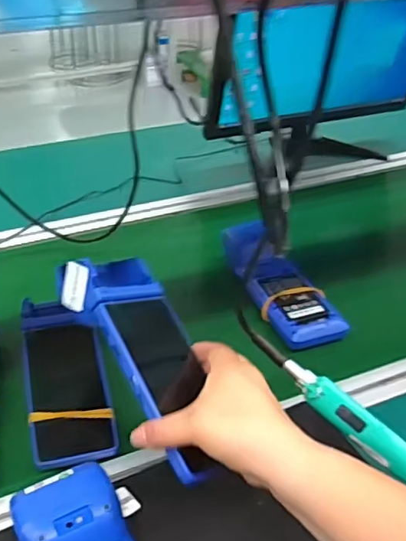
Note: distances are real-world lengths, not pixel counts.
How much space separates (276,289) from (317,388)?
266 mm

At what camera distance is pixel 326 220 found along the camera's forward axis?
1550 mm

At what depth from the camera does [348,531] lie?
362mm

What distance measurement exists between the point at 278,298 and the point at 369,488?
1.174ft

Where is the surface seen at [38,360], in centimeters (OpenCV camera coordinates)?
(-29.6, 16.1, 97.4)

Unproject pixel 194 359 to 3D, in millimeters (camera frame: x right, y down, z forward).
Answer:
(-8, 81, 500)

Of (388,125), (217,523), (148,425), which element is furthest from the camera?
(388,125)

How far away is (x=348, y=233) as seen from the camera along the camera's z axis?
1.557 meters

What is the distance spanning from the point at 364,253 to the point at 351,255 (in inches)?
1.28

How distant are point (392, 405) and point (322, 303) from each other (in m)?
0.145

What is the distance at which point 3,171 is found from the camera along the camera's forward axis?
3.961 feet

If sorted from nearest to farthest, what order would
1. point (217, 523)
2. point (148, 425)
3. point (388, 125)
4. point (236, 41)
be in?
1. point (148, 425)
2. point (217, 523)
3. point (236, 41)
4. point (388, 125)

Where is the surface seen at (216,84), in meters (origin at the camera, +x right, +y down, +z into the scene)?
(0.021, -0.308, 0.935)

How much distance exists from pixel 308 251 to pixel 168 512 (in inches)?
46.70

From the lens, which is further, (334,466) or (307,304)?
(307,304)

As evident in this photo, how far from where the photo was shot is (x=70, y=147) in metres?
1.236

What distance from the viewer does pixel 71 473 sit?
17.59 inches

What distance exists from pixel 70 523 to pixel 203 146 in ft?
2.311

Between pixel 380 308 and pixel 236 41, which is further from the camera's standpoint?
pixel 380 308

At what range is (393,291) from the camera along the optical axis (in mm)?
1567

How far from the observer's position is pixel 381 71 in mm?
1028

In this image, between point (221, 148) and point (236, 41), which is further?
point (221, 148)

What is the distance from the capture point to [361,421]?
1.584ft
